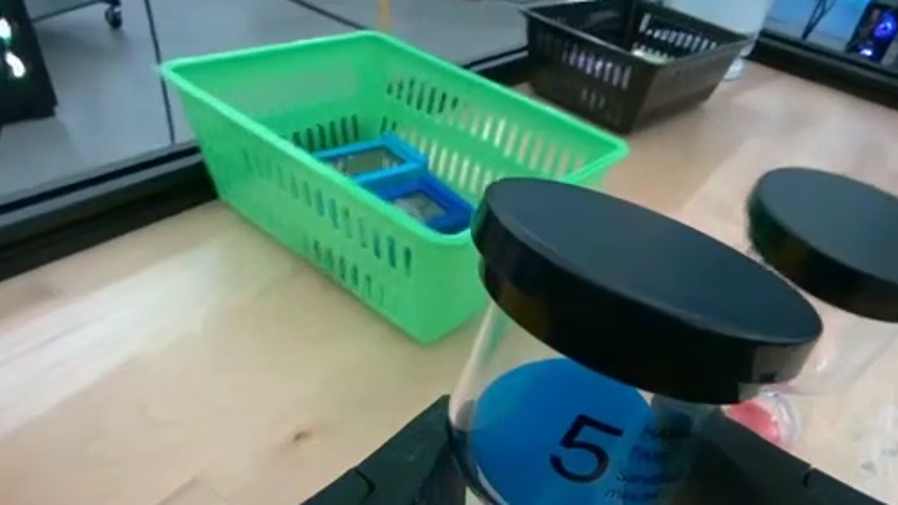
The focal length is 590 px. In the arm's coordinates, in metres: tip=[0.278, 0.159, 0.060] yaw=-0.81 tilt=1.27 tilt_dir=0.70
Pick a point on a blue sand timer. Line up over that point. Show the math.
Blue sand timer: pixel (644, 307)
Going straight down, the gripper lands at: (558, 414)
Error right in the image ≈ -0.003 m
Error up in the image ≈ -0.028 m, ignoring height (the point only appears above the landing spot because of the viewpoint)
Image right, in the arm's axes = (cos(yaw), sin(yaw)) = (cos(-0.81), sin(-0.81)) = (0.689, -0.724)
Image up, in the arm's axes = (-sin(yaw), cos(yaw)) = (0.724, 0.689)
Move = error right * image right + error up * image up = -0.003 * (0.689, -0.724) + (-0.028) * (0.724, 0.689) = (-0.022, -0.017) m
Goal = tip + move = (0.278, 0.159) + (-0.022, -0.017) = (0.256, 0.142) m
Distance to move = sqrt((-0.022)^2 + (-0.017)^2) = 0.028 m
Lined up before the move (within 0.02 m)? 0.028 >= 0.02, so no
